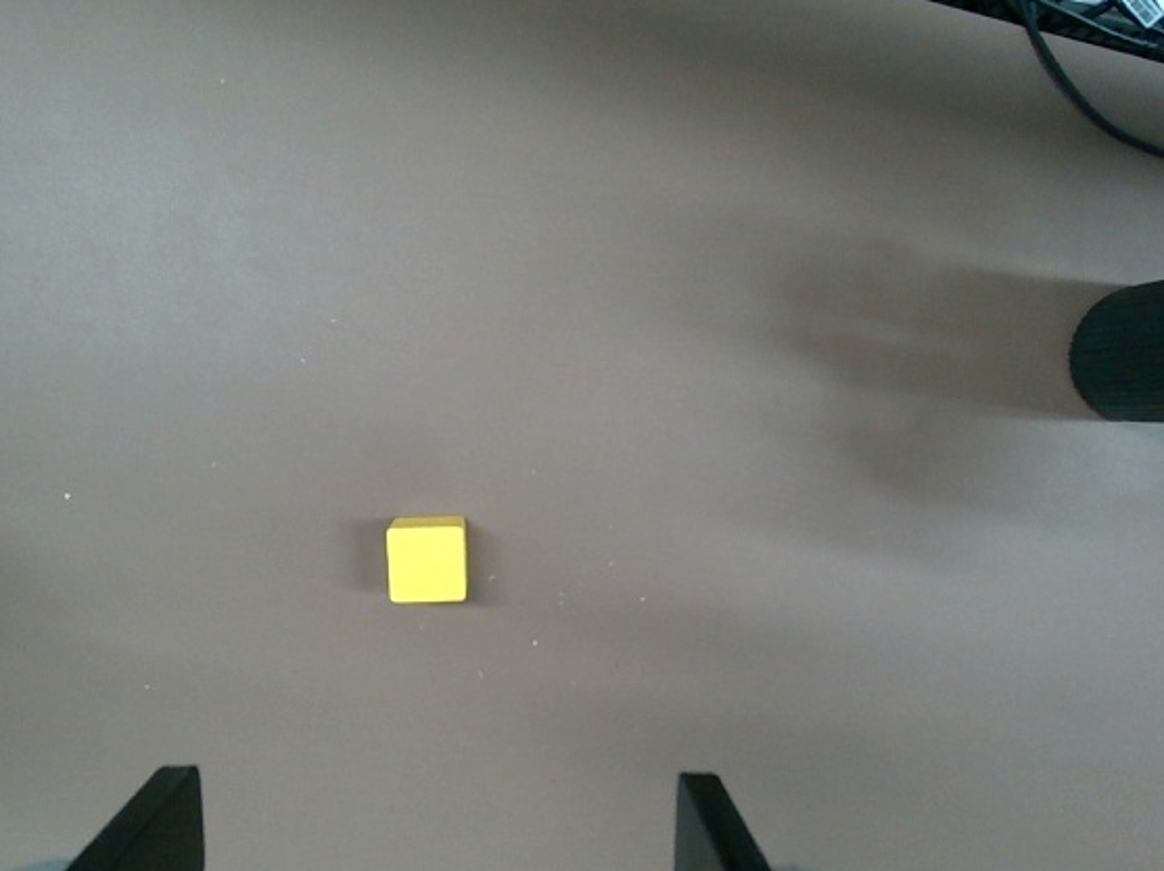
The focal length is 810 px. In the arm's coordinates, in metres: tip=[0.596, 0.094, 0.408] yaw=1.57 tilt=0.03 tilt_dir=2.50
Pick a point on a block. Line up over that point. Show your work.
Block: pixel (427, 546)
Spot straight below the gripper: (470, 528)
Error right in the image ≈ -0.027 m
Error up in the image ≈ -0.005 m
Image right, in the arm's axes = (cos(yaw), sin(yaw)) = (cos(1.57), sin(1.57)) = (0.001, 1.000)
Image up, in the arm's axes = (-sin(yaw), cos(yaw)) = (-1.000, 0.001)
Move = error right × image right + error up × image up = -0.027 × (0.001, 1.000) + (-0.005) × (-1.000, 0.001) = (0.005, -0.027) m
Goal = tip + move = (0.596, 0.094) + (0.005, -0.027) = (0.601, 0.067) m
Length of the move = √(0.005² + (-0.027)²) = 0.027 m
Already lined up (within 0.02 m)? 0.027 ≥ 0.02, so no
